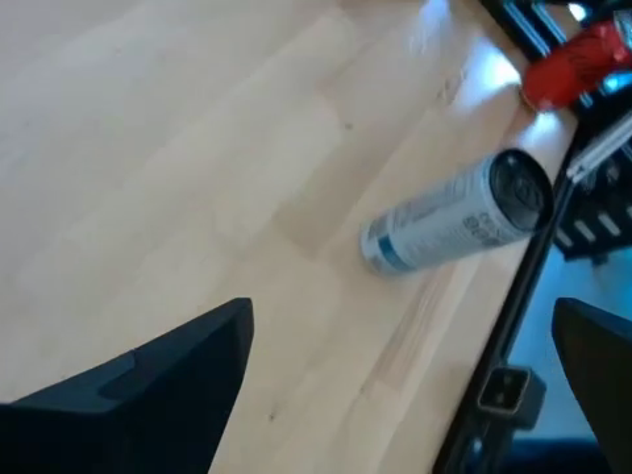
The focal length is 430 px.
Input: So is the spot at (133, 146) further from the camera than 730mm, would you say?
Output: No
Input: So is the spot at (285, 109) further from the camera than 720mm, would you say?
Output: No
Input: So is the spot at (256, 45) further from the camera than 700mm, would you say?
Output: No
Input: So is the spot at (478, 20) further from the camera than 400mm, would you say?
Output: Yes
